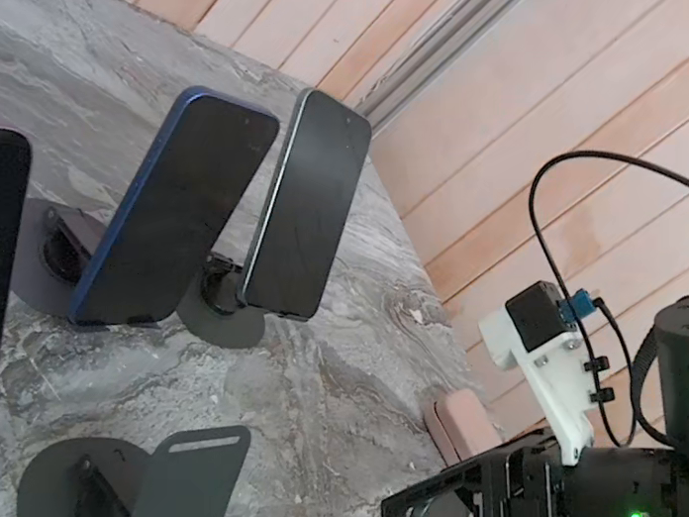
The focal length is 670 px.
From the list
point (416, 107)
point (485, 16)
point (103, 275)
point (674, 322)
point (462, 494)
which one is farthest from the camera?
point (416, 107)

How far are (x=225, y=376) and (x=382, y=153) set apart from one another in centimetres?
52.5

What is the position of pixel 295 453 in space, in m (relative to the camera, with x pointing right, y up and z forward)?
(-0.031, -0.133, 0.494)

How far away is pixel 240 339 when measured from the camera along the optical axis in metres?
0.520

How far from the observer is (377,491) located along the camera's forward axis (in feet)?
1.745

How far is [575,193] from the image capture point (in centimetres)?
77.8

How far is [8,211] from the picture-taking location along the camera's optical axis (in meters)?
0.307

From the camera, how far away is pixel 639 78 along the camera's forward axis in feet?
2.419

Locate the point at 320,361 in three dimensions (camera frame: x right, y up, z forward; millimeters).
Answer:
(-15, -82, 573)

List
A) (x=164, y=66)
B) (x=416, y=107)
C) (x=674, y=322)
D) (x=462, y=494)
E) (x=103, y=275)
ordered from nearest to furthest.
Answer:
(x=674, y=322) < (x=462, y=494) < (x=103, y=275) < (x=164, y=66) < (x=416, y=107)

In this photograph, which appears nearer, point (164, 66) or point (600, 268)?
point (164, 66)

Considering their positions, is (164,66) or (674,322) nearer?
(674,322)

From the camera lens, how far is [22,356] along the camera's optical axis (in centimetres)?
40.0

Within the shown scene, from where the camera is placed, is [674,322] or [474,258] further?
[474,258]

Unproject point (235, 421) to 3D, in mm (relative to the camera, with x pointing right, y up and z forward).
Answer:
(-69, -105, 474)

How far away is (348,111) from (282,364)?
189 millimetres

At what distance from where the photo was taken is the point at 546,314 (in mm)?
350

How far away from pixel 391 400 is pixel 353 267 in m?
0.143

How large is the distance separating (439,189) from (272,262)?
46.3cm

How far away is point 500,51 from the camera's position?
0.845 meters

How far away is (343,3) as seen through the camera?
2.567ft

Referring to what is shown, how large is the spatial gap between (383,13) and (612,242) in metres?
0.378

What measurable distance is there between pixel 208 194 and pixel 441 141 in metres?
0.539
